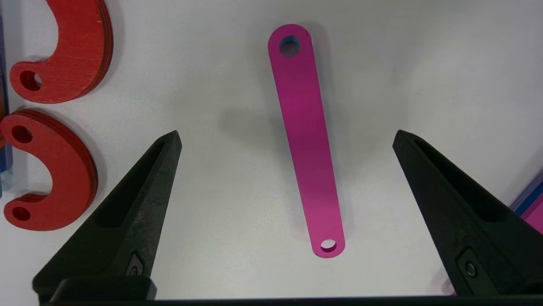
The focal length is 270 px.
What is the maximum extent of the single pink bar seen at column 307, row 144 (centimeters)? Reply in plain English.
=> Roughly 13.0cm at its longest.
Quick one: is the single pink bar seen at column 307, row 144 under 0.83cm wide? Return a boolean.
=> False
